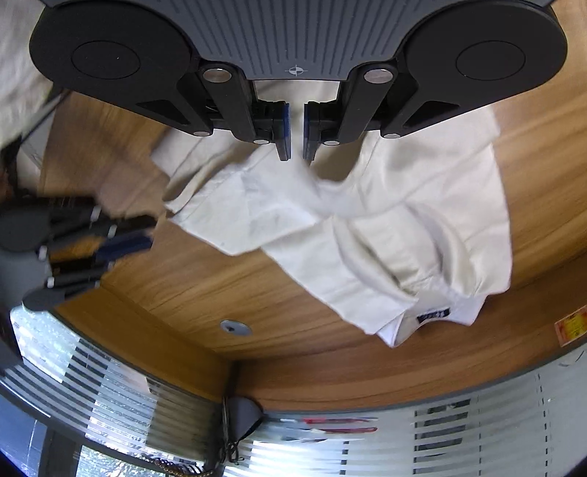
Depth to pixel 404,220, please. 258 millimetres
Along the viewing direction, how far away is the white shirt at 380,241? 279 millimetres
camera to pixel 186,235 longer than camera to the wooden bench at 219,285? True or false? false
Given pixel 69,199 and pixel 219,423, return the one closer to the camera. pixel 69,199
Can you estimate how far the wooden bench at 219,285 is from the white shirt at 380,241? 245 millimetres
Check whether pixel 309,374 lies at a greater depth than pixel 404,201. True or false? true
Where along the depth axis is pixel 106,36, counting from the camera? 36 millimetres
